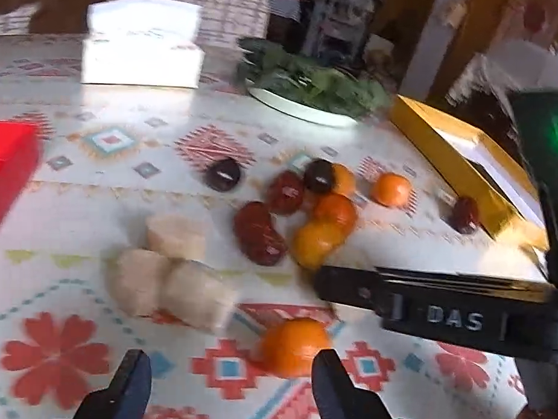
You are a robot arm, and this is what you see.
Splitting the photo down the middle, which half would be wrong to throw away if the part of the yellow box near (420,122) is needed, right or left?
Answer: right
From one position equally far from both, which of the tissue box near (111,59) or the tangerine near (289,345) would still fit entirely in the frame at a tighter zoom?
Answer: the tangerine
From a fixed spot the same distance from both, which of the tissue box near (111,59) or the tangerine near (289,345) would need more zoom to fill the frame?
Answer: the tangerine
